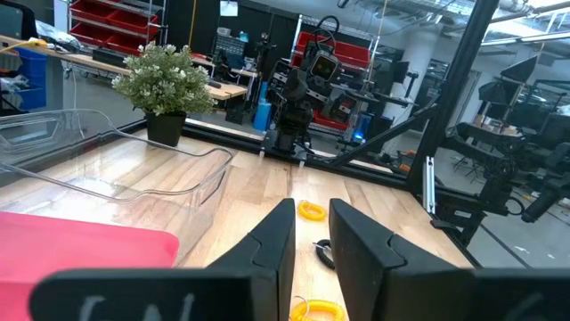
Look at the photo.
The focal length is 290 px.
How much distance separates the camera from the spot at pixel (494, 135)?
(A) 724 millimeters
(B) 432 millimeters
(A) 724 millimeters

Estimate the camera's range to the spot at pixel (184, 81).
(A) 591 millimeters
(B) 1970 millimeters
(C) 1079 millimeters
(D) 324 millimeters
(A) 591 millimeters

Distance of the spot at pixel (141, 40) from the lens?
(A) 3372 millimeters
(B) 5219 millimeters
(A) 3372 millimeters

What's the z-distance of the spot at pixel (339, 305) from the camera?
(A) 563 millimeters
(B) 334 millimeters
(B) 334 millimeters

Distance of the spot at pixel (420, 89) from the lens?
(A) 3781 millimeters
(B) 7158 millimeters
(A) 3781 millimeters

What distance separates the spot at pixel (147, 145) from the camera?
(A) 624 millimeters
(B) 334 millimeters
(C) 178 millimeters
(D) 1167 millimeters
(A) 624 millimeters

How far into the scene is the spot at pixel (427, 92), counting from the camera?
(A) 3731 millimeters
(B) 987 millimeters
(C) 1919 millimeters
(A) 3731 millimeters

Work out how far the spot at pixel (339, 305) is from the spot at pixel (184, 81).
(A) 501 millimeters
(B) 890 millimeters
(A) 501 millimeters

